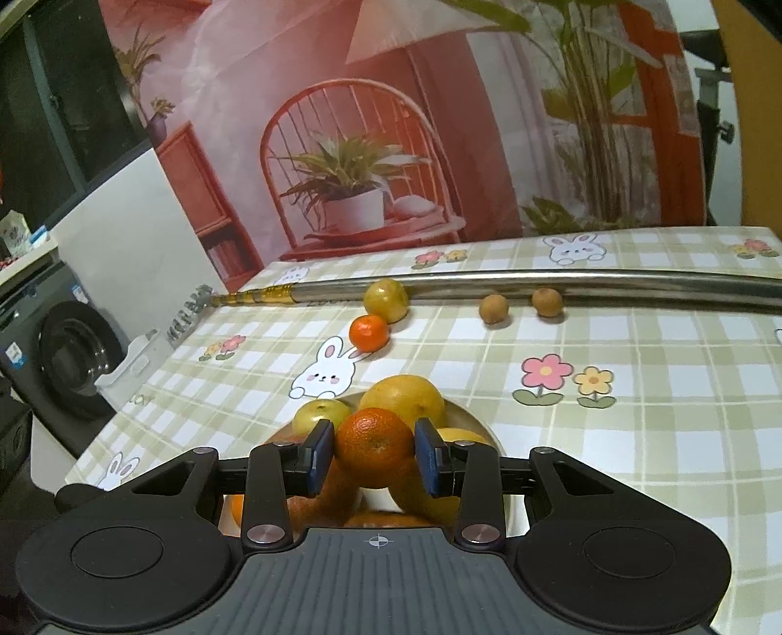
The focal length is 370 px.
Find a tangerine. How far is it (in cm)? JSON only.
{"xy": [373, 442], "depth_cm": 12.7}
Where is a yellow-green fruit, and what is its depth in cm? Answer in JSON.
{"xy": [386, 298], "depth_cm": 38.6}
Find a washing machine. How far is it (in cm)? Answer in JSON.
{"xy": [63, 318], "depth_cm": 111.0}
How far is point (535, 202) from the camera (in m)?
0.626
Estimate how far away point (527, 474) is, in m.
0.085
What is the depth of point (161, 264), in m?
1.409
